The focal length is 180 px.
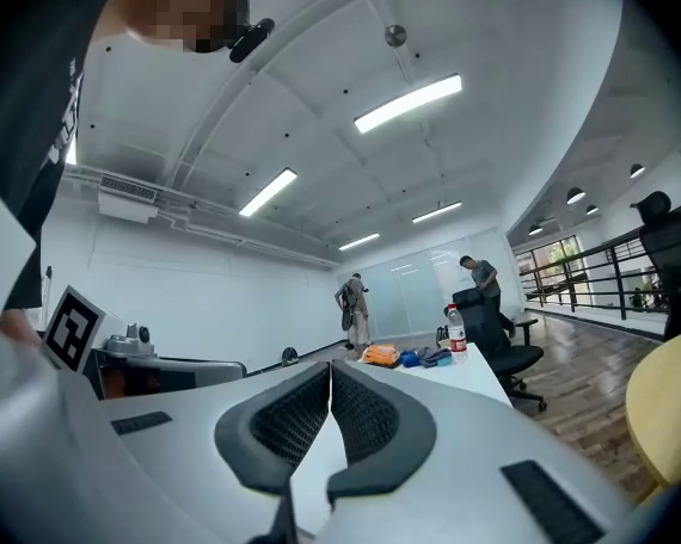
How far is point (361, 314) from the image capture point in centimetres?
336.9

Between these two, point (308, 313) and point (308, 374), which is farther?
point (308, 313)

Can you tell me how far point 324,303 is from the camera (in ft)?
19.128

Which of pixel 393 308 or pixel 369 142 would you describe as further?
pixel 393 308

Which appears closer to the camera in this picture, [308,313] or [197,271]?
[197,271]

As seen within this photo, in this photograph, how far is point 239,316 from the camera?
3.504m

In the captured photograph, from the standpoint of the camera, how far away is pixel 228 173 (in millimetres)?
2763

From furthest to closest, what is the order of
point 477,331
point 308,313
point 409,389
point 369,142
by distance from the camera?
point 308,313
point 369,142
point 477,331
point 409,389

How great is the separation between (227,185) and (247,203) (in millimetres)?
1085

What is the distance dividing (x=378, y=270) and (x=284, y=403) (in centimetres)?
593.8

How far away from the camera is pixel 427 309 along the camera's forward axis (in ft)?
15.726

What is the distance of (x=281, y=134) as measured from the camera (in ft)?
7.722

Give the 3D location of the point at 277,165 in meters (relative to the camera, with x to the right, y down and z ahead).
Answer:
(-1.143, -1.985, 2.949)

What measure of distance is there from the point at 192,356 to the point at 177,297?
3.632 feet

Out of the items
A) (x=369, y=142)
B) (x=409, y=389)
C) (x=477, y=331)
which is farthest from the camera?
(x=369, y=142)

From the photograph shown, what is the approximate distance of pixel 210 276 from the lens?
3.211 m

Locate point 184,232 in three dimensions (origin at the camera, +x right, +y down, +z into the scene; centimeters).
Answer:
(-315.5, -82.4, 291.5)

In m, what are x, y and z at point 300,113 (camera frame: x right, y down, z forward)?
(-0.555, -2.302, 2.091)

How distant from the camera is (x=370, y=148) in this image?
3.008 m

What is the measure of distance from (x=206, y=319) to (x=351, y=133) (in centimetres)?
429.6

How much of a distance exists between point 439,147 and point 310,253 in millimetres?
4308

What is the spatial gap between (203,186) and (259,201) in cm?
153.4

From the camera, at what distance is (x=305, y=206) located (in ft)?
14.558
